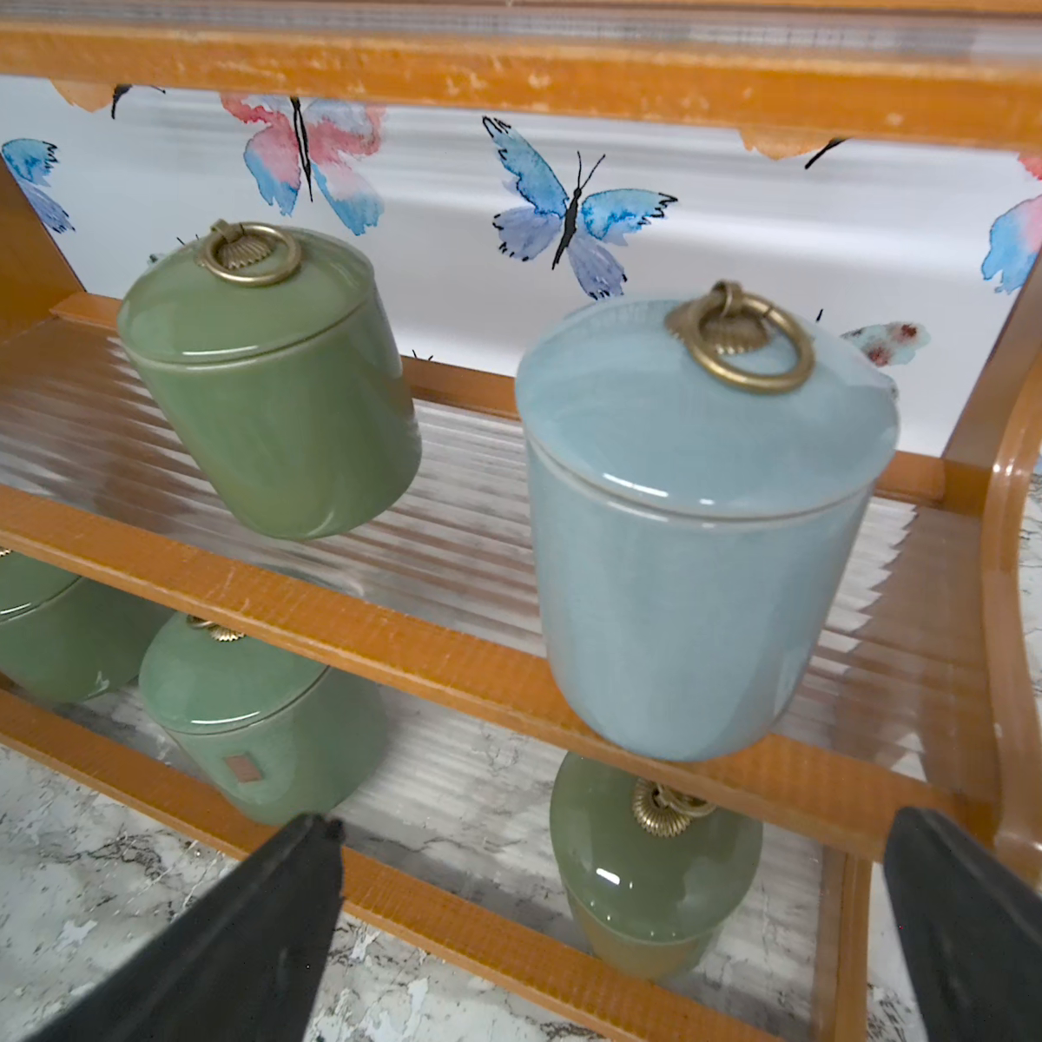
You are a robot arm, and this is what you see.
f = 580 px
How much distance separates the camera from the sage green canister @ (257, 338) (cm)? Leave out the unit.
Answer:
16.0
Where along the depth axis is the blue canister @ (708, 418), counting from the camera (cm)? Leave out the unit.
Answer:
10.6
What gripper opening do I need for the sage green canister @ (257, 338) (cm)? Leave out the unit.
Answer:
7.1
